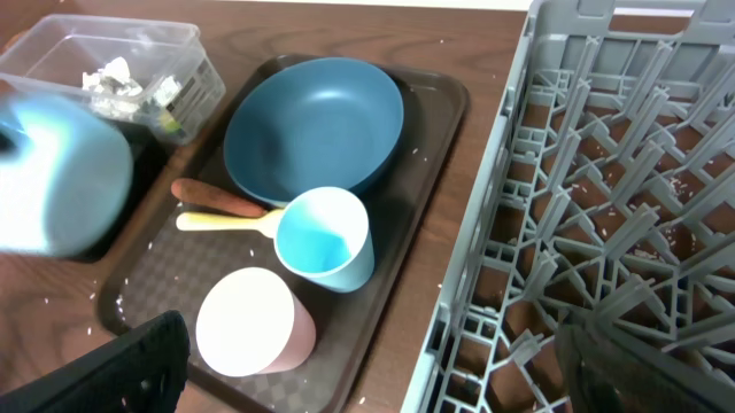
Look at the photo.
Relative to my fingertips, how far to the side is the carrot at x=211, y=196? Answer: Left: 17.1 cm.
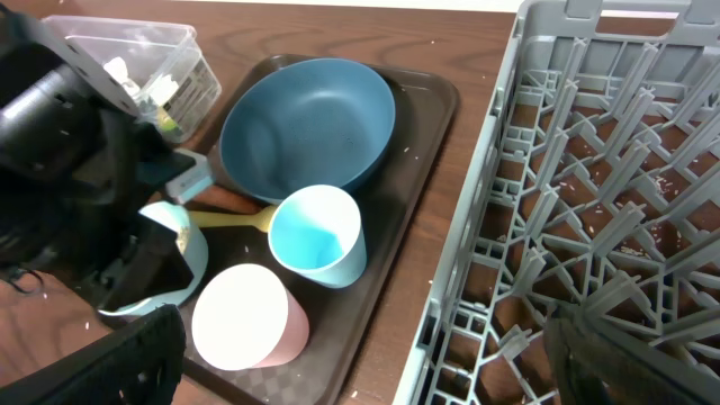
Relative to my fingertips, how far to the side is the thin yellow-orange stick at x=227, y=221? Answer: Left: 14.7 cm.
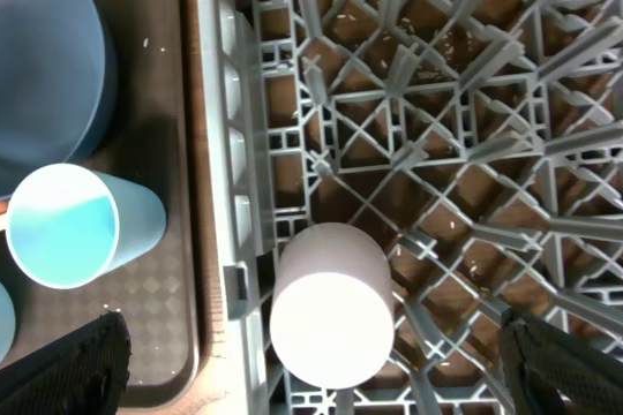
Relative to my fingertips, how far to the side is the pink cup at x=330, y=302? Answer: Right: 1.1 cm.
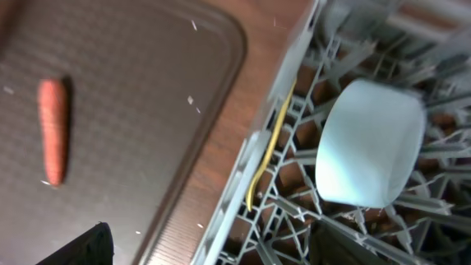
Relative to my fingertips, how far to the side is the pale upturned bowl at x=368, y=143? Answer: Right: 12.3 cm.
